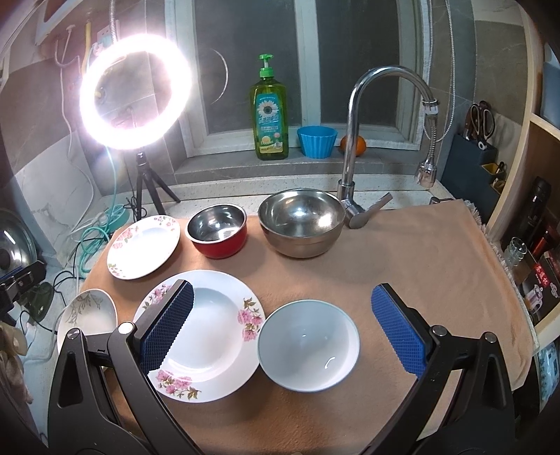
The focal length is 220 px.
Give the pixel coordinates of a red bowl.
[217, 231]
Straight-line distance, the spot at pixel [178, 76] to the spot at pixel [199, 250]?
0.359 meters
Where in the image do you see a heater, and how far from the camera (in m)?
not in view
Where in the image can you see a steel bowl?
[302, 221]
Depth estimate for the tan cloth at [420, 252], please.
0.342 meters
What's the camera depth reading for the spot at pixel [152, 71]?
0.364 meters
